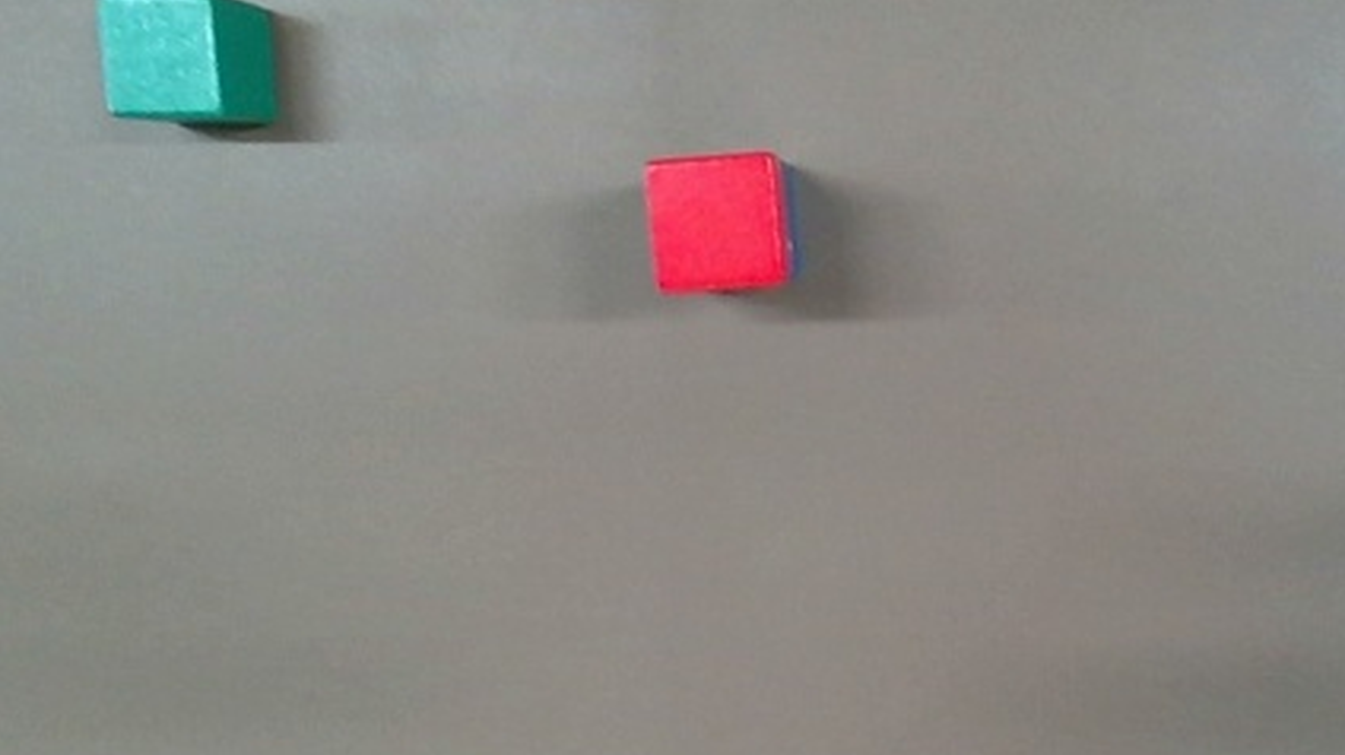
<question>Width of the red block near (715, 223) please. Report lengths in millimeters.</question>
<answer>Somewhere near 53 millimetres.</answer>
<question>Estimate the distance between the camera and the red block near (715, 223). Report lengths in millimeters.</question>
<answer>About 457 millimetres from the camera.</answer>
